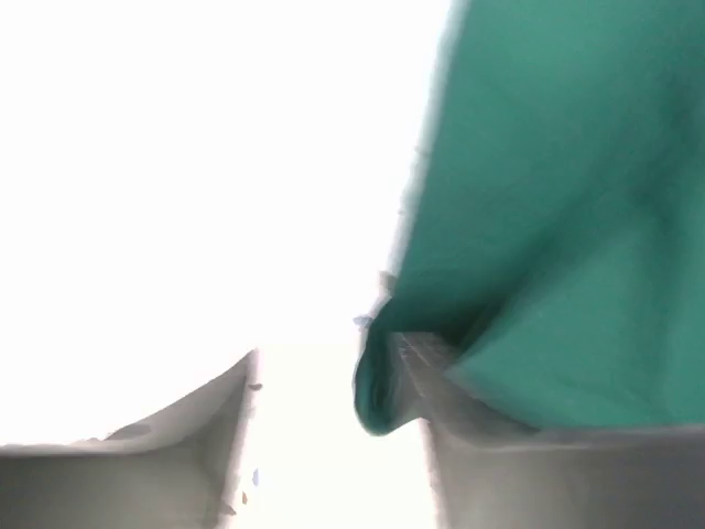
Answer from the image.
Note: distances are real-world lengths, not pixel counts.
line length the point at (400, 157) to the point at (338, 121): 0.048 metres
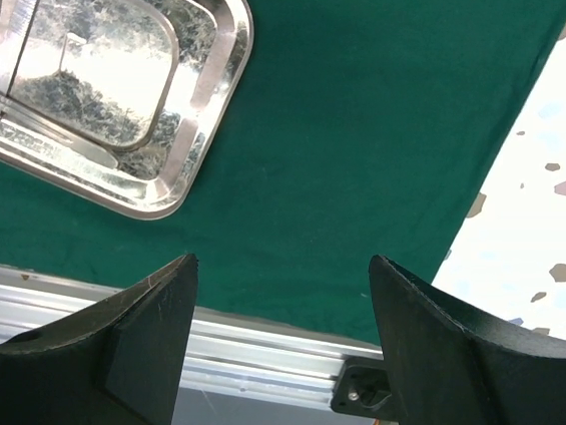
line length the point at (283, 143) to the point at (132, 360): 0.186 metres
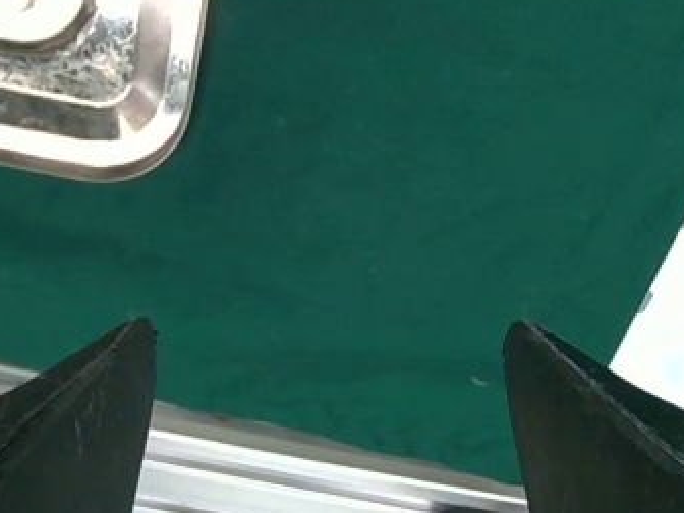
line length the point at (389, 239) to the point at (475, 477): 0.127 metres
